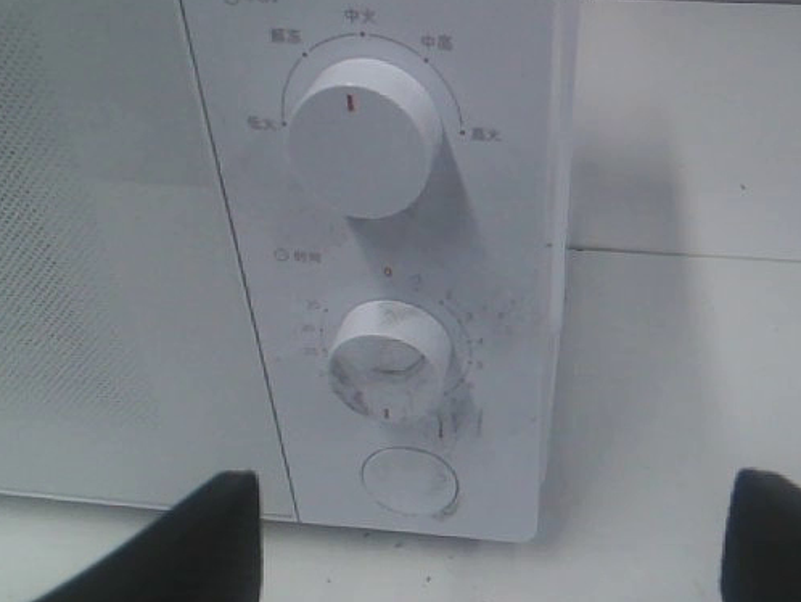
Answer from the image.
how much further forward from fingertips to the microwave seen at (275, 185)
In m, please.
0.126 metres
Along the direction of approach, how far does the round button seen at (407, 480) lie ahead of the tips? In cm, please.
15.2 centimetres
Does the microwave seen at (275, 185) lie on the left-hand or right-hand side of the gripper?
Left
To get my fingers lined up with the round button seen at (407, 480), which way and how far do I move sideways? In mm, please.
29 millimetres to the left
